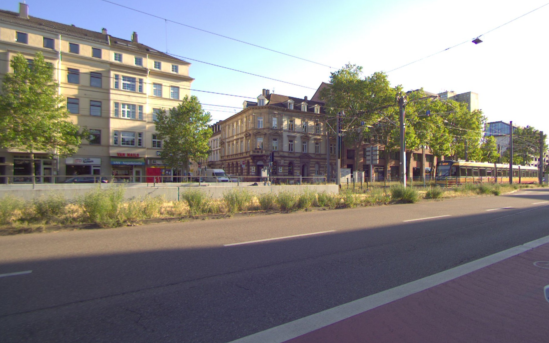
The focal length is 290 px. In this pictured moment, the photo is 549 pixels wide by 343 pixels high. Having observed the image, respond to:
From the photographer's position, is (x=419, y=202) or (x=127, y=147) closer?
(x=419, y=202)

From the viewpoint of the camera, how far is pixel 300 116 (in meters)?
55.2

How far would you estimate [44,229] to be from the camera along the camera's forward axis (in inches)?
259

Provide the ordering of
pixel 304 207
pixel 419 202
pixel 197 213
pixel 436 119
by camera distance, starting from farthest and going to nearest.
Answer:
pixel 436 119, pixel 419 202, pixel 304 207, pixel 197 213

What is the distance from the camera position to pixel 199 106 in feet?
112

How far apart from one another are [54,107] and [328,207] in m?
30.1

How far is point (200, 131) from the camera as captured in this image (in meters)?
34.6

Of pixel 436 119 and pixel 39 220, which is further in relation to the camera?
pixel 436 119

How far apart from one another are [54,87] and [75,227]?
29.2 meters

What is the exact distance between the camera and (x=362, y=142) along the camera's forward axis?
211 feet

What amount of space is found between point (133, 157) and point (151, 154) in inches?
90.7

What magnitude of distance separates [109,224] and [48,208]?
1.56m

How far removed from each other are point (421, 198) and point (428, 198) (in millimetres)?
651

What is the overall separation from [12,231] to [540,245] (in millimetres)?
11195

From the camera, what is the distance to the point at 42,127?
25.5 m

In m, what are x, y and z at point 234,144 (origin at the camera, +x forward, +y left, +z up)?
(59.60, 8.25, 5.25)

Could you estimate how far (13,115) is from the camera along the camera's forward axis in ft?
92.4

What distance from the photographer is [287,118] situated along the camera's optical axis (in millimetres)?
53613

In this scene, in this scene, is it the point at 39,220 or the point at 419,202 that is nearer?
the point at 39,220

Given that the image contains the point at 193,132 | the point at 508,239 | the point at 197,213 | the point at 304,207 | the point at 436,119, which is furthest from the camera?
the point at 436,119

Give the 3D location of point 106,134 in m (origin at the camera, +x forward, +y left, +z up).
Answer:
(36.44, 21.00, 4.43)

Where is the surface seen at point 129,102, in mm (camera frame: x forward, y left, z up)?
(37203, 18571, 8506)

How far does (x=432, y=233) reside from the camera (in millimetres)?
7077
